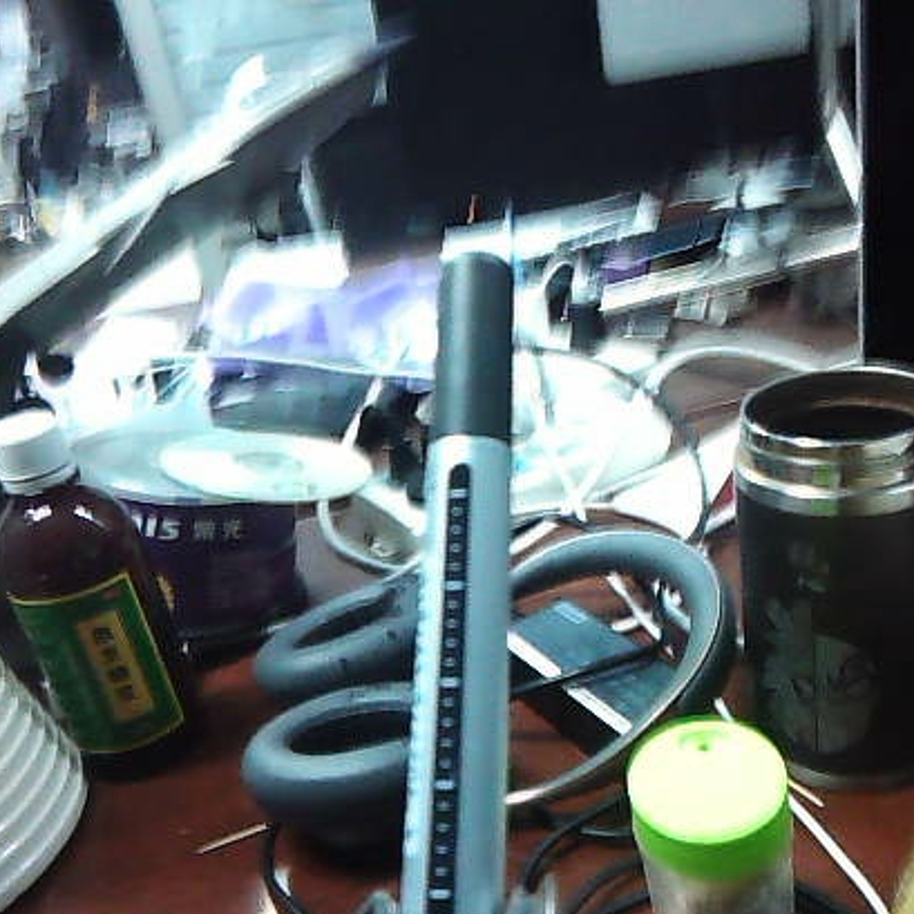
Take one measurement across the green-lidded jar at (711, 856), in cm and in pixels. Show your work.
True span ≈ 4.5 cm
Edge pixels: (647, 866), (790, 845)
Span in pixels = √((790 - 647)² + (866 - 845)²) = 145 px
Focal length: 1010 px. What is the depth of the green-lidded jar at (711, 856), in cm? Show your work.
Distance = focal length · true span / span in pixels = 1010 · 4.5 / 145 = 31.3 cm
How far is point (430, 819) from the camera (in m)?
0.09
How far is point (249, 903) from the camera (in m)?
0.41
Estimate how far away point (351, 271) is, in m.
0.95
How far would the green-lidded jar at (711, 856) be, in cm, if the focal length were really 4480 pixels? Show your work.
Distance = focal length · true span / span in pixels = 4480 · 4.5 / 145 = 139.0 cm
